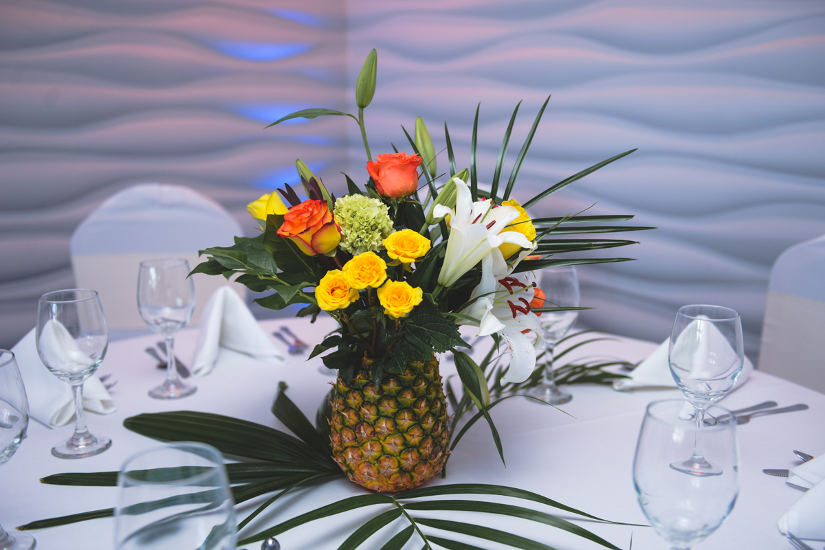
Farther one, the silver fork at (770, 412) or the white lily at (506, 314)?
(A) the white lily (B) the silver fork
(B) the silver fork
Quick check: width of the wine glass at (705, 367)?
(A) 0.079 m (B) 0.183 m (C) 0.120 m
(A) 0.079 m
What's the distance from my viewpoint to the wine glass at (705, 367)?
(A) 0.916 m (B) 0.463 m
(A) 0.916 m
The hollowed pineapple vase: how wide?
(A) 0.040 m (B) 0.073 m (C) 0.133 m (D) 0.242 m
(C) 0.133 m
